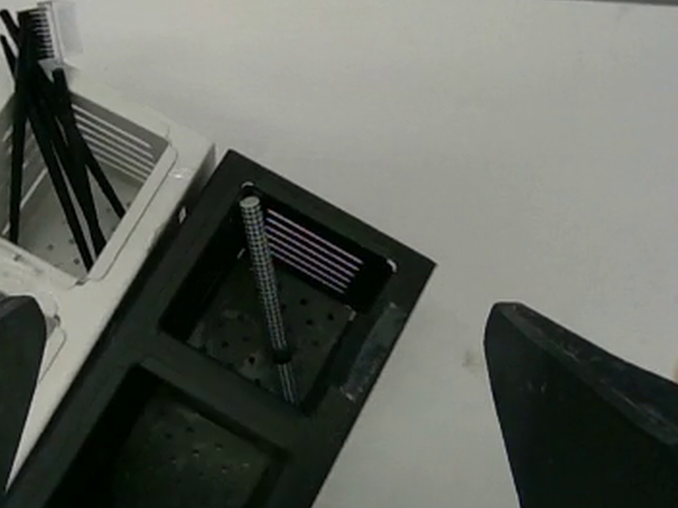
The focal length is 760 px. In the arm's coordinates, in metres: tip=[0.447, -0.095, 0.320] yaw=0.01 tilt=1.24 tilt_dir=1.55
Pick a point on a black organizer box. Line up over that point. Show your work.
Black organizer box: pixel (165, 495)
Going straight down, the gripper lands at: (236, 413)
Offset right in the picture ≈ -0.033 m
Offset up in the picture ≈ -0.031 m
Picture right, in the arm's axes = (cos(yaw), sin(yaw)) = (cos(0.01), sin(0.01)) = (1.000, 0.010)
Picture up, in the arm's axes = (-sin(yaw), cos(yaw)) = (-0.010, 1.000)
Move = offset right · picture right + offset up · picture up = -0.033 · (1.000, 0.010) + (-0.031) · (-0.010, 1.000) = (-0.033, -0.031) m
New position = tip + move = (0.447, -0.095) + (-0.033, -0.031) = (0.414, -0.126) m
Length of the move = √((-0.033)² + (-0.031)²) = 0.045 m
Lined up before the move (within 0.02 m)? 0.045 ≥ 0.02, so no
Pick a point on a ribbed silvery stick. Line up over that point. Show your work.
Ribbed silvery stick: pixel (250, 207)
Going straight down, the gripper lands at: (236, 413)
Offset right in the picture ≈ 0.003 m
Offset up in the picture ≈ 0.090 m
Picture right, in the arm's axes = (cos(yaw), sin(yaw)) = (cos(0.01), sin(0.01)) = (1.000, 0.010)
Picture up, in the arm's axes = (-sin(yaw), cos(yaw)) = (-0.010, 1.000)
Move = offset right · picture right + offset up · picture up = 0.003 · (1.000, 0.010) + 0.090 · (-0.010, 1.000) = (0.002, 0.090) m
New position = tip + move = (0.447, -0.095) + (0.002, 0.090) = (0.449, -0.005) m
Length of the move = √(0.002² + 0.090²) = 0.090 m
Lined up before the move (within 0.02 m)? 0.090 ≥ 0.02, so no
